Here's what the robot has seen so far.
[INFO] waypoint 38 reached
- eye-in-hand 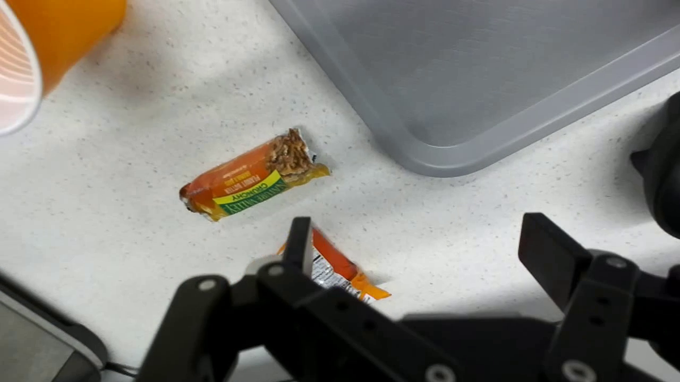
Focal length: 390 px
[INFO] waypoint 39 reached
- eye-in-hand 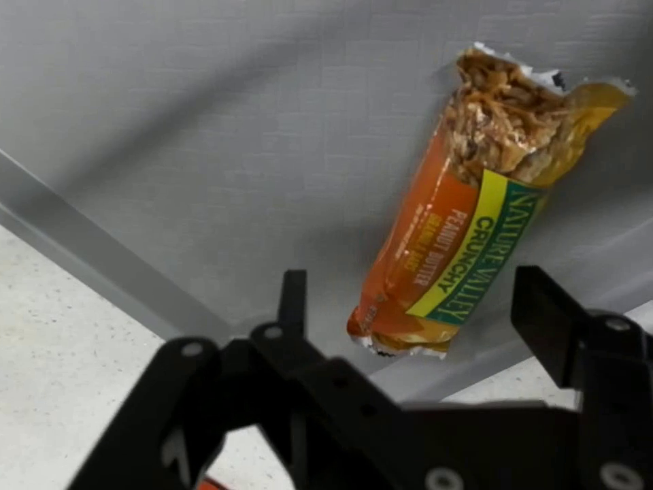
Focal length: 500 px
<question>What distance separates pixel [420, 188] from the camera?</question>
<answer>17.2 cm</answer>
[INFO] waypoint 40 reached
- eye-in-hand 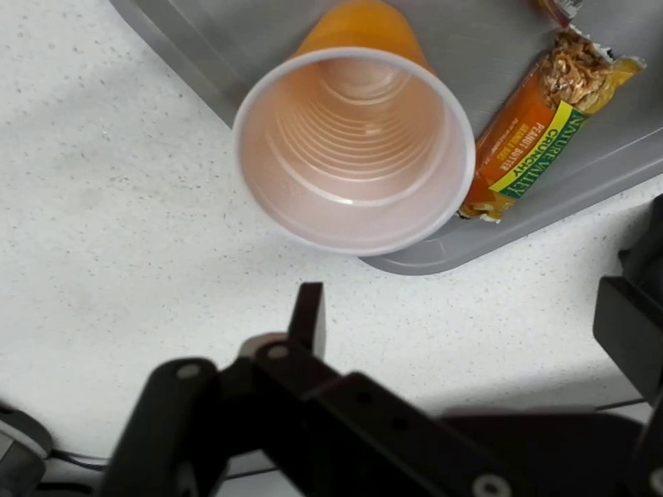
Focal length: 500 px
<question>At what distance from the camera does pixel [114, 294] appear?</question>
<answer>44.1 cm</answer>
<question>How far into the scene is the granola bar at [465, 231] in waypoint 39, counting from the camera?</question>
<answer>16.6 cm</answer>
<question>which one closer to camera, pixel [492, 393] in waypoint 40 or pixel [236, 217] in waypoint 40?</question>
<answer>Pixel [236, 217] in waypoint 40</answer>
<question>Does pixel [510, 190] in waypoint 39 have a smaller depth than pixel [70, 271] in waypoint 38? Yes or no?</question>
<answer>Yes</answer>
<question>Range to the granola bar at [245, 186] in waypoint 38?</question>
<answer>31.6 cm</answer>
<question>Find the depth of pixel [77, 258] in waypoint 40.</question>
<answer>41.4 cm</answer>
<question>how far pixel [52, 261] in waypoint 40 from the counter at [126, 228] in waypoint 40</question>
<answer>8.0 cm</answer>
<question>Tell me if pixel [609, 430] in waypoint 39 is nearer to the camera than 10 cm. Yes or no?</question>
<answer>Yes</answer>
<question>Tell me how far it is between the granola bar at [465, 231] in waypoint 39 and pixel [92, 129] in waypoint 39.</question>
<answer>14.9 cm</answer>
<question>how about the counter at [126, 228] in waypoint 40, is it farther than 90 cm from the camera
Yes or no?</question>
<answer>No</answer>
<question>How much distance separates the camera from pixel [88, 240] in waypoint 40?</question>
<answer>40.0 cm</answer>
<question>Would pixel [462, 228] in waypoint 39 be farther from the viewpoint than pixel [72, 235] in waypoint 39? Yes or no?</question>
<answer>No</answer>
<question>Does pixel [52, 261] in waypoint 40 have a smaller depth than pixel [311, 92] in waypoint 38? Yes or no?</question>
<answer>No</answer>
